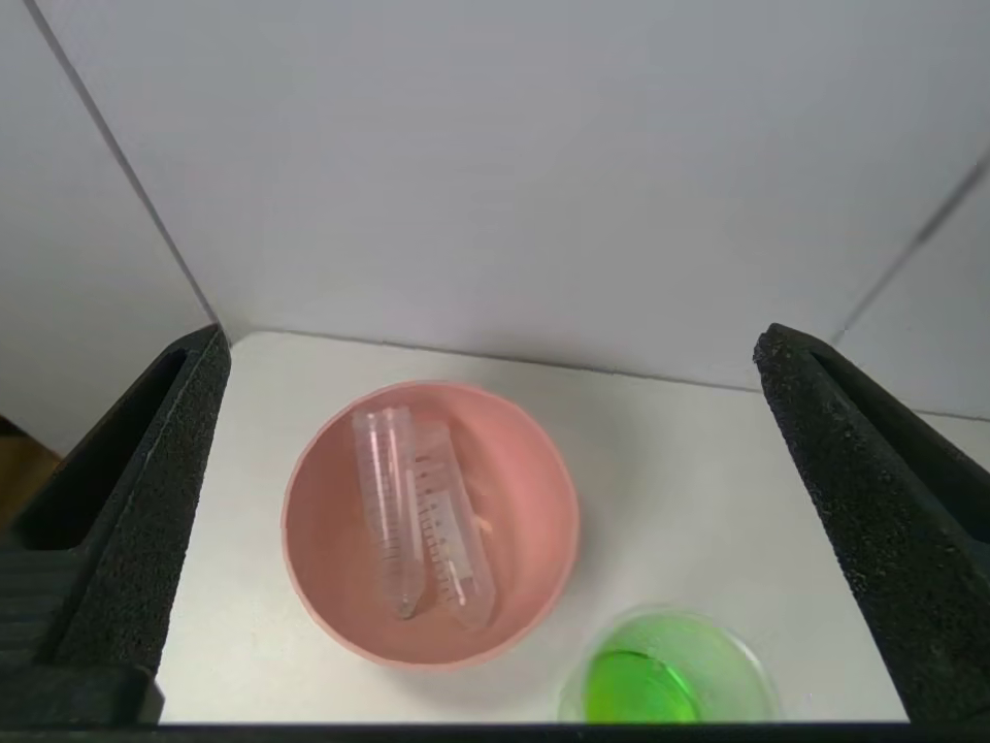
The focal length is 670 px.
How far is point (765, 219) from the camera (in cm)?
31.1
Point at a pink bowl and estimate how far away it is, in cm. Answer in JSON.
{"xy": [515, 473], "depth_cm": 38.0}
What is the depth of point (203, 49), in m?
0.274
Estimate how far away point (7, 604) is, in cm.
6.7
